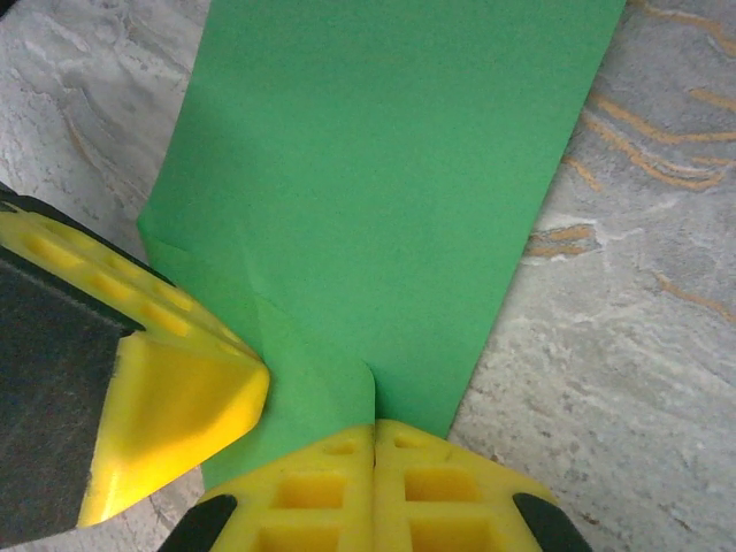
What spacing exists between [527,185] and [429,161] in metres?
0.020

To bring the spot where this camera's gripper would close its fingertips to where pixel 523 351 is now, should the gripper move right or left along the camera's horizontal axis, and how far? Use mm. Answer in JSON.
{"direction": "right", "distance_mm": 28}

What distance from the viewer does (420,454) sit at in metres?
0.076

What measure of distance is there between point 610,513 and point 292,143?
9.9 cm

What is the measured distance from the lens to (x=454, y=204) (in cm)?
9.0

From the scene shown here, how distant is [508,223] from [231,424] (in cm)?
7.1

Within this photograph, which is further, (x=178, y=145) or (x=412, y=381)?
(x=178, y=145)

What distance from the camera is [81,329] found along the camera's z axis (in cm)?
7.0

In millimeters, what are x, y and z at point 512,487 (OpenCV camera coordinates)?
(21, 30, 65)

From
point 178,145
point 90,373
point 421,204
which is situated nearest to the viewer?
point 90,373

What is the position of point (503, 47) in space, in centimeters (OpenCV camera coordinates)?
(2.6, -4.4, 8.6)

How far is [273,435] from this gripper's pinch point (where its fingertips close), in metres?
0.027

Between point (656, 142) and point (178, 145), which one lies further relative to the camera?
point (178, 145)

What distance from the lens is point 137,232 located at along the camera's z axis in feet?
0.422

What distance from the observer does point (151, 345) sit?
75 millimetres

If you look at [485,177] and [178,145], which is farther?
[178,145]

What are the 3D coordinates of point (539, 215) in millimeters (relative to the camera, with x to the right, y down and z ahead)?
(32, -12, 85)

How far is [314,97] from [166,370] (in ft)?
0.222

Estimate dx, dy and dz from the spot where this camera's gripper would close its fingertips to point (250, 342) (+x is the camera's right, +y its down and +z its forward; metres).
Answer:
(-0.030, -0.019, 0.016)

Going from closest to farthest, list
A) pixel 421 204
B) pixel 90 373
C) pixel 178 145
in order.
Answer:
pixel 90 373, pixel 421 204, pixel 178 145

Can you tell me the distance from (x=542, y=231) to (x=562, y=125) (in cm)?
2.0

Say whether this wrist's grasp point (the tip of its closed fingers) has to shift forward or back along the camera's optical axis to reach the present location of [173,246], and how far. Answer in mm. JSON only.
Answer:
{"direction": "forward", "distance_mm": 28}

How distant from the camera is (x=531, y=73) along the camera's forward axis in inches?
3.30

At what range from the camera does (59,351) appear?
0.070 meters

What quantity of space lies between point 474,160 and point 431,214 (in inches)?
0.53

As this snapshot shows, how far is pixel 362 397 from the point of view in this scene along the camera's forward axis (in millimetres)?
96

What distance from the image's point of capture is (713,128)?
0.243 feet
